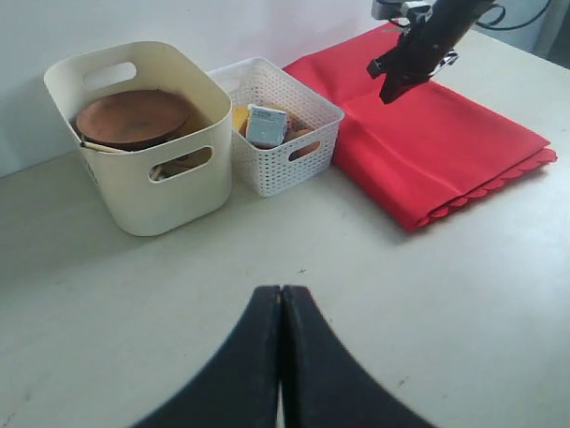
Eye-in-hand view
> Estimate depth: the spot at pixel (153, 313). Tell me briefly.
It's about 19.7 inches away.
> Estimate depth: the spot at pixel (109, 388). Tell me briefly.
It's about 17.5 inches away.
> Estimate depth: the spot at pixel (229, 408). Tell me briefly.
It's about 2.6 inches away.
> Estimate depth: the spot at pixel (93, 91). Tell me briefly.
It's about 25.5 inches away.
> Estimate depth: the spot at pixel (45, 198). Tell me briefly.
It's about 24.6 inches away.
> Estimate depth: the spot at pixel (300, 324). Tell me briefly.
It's about 3.7 inches away.
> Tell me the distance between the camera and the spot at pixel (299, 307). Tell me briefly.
The camera is 4.0 inches from the spot at pixel (299, 307).
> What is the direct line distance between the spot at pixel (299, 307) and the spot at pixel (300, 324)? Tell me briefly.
Around 0.3 inches, point to point.
